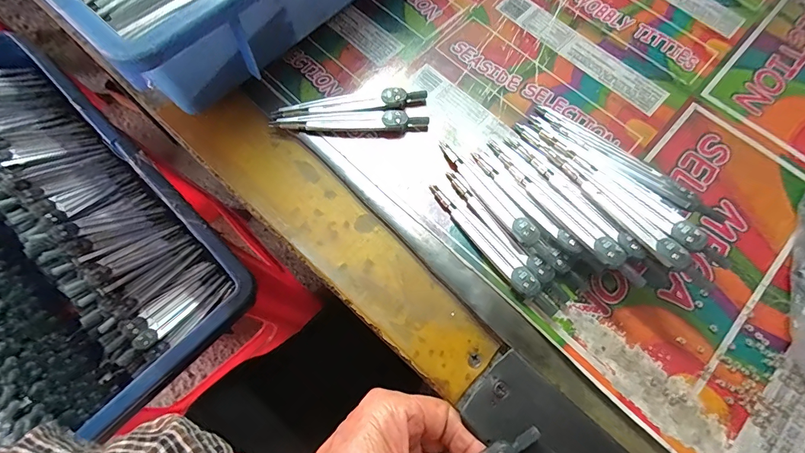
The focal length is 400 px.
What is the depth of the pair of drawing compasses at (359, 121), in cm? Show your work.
Opposite edges: (269, 122), (429, 123)
Actual size ≈ 11.7 cm
Size in pixels = sqrt((429 - 269)^2 + (123 - 122)^2) = 160 px
Distance = focal length * actual size / size in pixels = 400 * 11.7 / 160 = 29.2 cm
